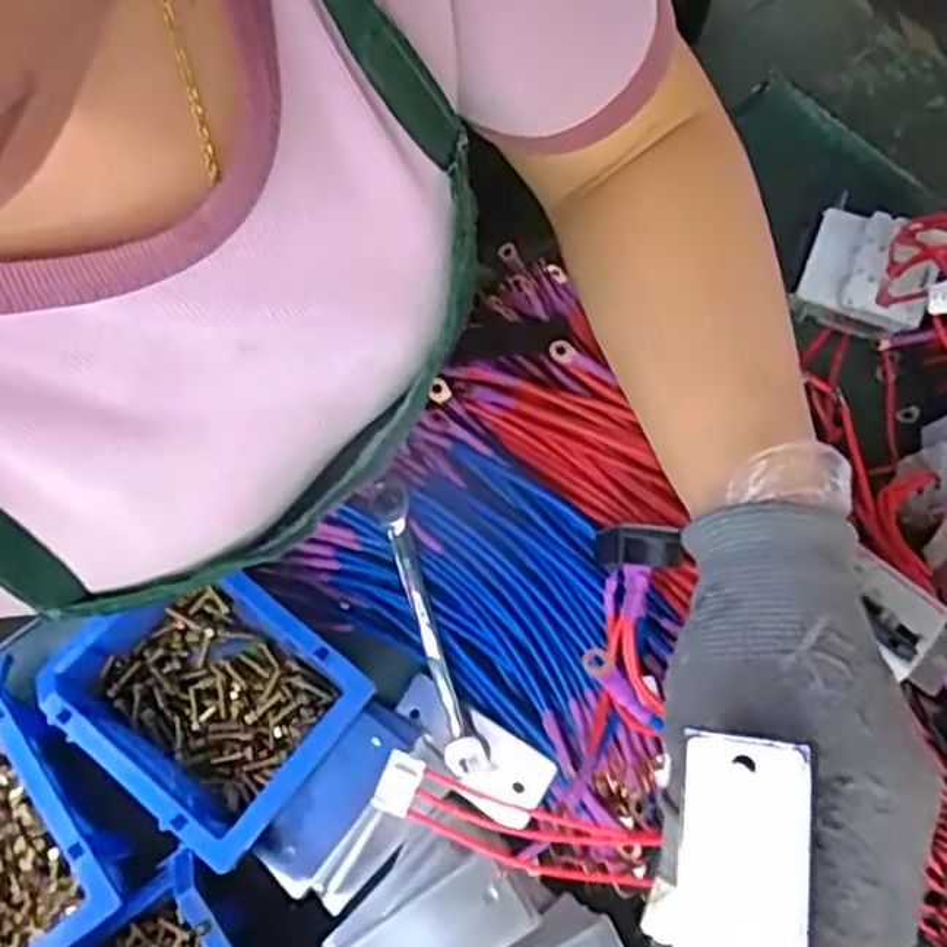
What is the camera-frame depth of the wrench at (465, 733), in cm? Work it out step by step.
Opposite edges: (377, 483), (472, 770)
True size across the view ≈ 16.2 cm
Size in the image = √((472 − 377)² + (770 − 483)²) = 302 px
Focal length ≈ 900 px
Distance from the camera = focal length × true size ÷ size in the image = 900 × 16.2 ÷ 302 = 48.3 cm
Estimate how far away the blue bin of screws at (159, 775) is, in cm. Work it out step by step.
Opposite edges: (90, 619), (297, 792)
True size across the view ≈ 13.7 cm
Size in the image = √((297 − 90)² + (792 − 619)²) = 270 px
Distance from the camera = focal length × true size ÷ size in the image = 900 × 13.7 ÷ 270 = 45.7 cm
